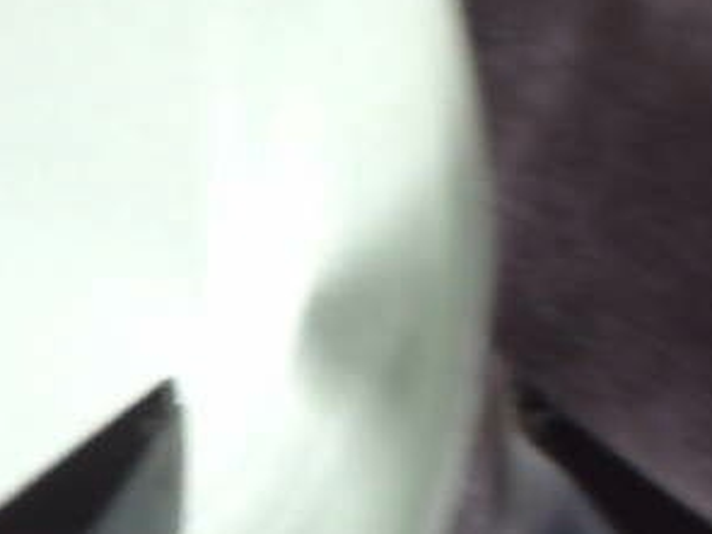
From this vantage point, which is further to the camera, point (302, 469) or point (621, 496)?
point (302, 469)

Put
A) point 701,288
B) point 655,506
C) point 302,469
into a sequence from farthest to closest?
point 302,469
point 701,288
point 655,506

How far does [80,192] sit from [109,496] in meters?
0.07

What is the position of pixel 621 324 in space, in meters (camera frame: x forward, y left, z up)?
(0.132, -0.032, -0.007)

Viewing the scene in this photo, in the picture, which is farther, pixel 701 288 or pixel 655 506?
pixel 701 288

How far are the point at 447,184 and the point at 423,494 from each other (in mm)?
42

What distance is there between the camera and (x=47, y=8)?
15.4cm

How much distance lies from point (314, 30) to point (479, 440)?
0.06m

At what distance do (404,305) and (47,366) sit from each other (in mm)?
60

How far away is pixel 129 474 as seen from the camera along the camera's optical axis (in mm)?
105

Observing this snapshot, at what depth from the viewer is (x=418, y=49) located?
133mm

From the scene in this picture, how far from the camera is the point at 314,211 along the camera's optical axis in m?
0.14

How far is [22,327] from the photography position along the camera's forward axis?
0.17 m

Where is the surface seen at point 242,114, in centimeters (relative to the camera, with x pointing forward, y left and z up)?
(14.5, 1.5, 2.0)

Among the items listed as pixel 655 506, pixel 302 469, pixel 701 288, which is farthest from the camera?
pixel 302 469

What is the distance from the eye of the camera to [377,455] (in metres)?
0.15

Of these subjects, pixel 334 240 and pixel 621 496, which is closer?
pixel 621 496

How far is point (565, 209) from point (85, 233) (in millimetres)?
71

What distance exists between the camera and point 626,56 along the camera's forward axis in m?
0.12

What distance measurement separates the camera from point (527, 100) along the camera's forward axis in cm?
13.1

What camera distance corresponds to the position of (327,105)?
0.457ft

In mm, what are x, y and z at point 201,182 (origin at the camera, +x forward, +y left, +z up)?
(149, 21, 12)

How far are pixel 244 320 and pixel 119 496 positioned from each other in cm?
5.2
